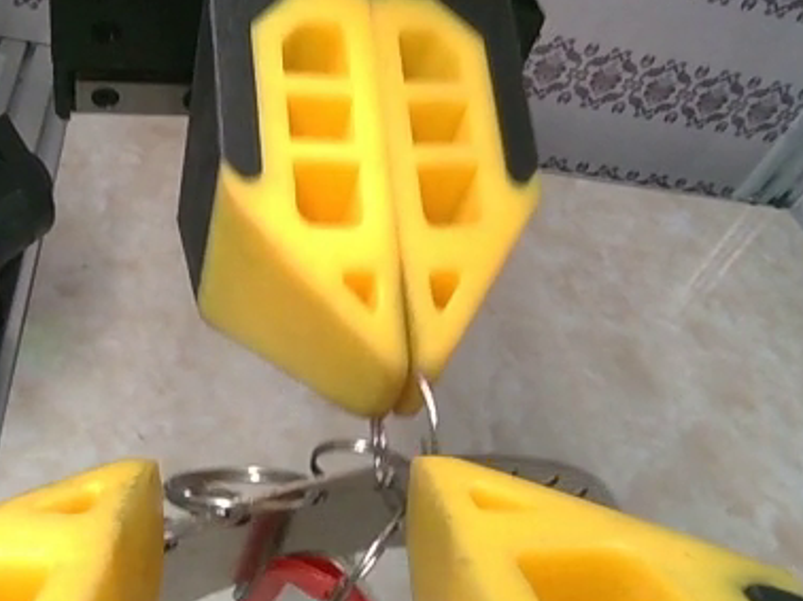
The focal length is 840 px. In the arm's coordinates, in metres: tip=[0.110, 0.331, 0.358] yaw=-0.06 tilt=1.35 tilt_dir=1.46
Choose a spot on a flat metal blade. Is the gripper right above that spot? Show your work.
Flat metal blade: pixel (326, 514)
Spot straight below the gripper: below the image
Gap right in the image ≈ 0.013 m
Gap up in the image ≈ 0.015 m
Image right, in the arm's axes = (cos(yaw), sin(yaw)) = (cos(-0.06), sin(-0.06)) = (0.998, -0.060)
Image up, in the arm's axes = (-sin(yaw), cos(yaw)) = (0.060, 0.998)
Move = gap right · image right + gap up · image up = 0.013 · (0.998, -0.060) + 0.015 · (0.060, 0.998) = (0.014, 0.014) m
Goal = tip + move = (0.110, 0.331) + (0.014, 0.014) = (0.124, 0.345) m
Distance to move = √(0.014² + 0.014²) = 0.01980 m
Lined up (within 0.02 m)? 0.01980 < 0.02, so yes
